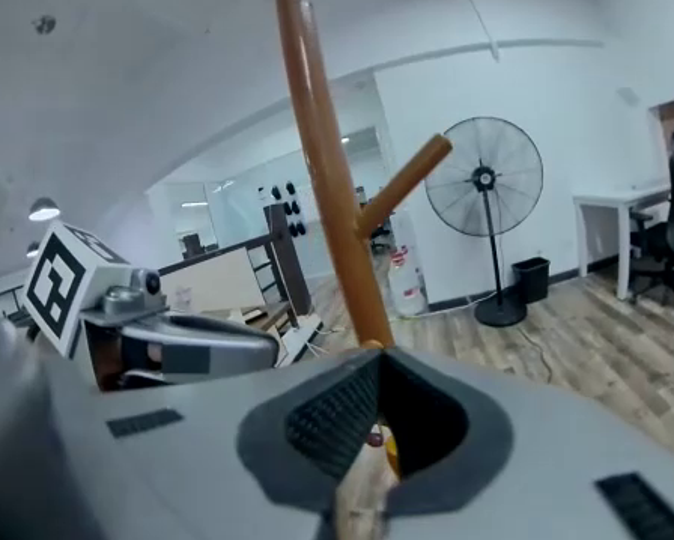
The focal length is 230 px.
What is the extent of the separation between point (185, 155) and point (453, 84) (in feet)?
9.32

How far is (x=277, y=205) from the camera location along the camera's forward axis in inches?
84.71

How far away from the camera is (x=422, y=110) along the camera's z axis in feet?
4.51

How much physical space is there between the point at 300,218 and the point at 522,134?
3.61 meters

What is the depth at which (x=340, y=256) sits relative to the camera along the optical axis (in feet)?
0.57

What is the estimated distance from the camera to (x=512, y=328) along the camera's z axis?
4.287 feet

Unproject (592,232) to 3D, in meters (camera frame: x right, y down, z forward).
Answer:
(2.112, -0.217, 1.165)

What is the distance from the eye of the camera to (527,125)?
1.12 m

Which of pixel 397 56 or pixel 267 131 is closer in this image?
pixel 397 56

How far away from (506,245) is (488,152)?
818 millimetres

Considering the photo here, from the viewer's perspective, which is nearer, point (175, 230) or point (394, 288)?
point (394, 288)

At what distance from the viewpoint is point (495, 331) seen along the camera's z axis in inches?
53.78

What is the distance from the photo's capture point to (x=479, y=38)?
96.3cm

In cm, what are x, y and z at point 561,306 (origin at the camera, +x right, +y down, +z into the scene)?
(163.0, 35.4, 120.6)

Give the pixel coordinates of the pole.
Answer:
(322, 175)

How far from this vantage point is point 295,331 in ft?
6.62

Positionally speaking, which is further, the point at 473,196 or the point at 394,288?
the point at 394,288

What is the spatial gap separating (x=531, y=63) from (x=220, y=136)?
2.98m
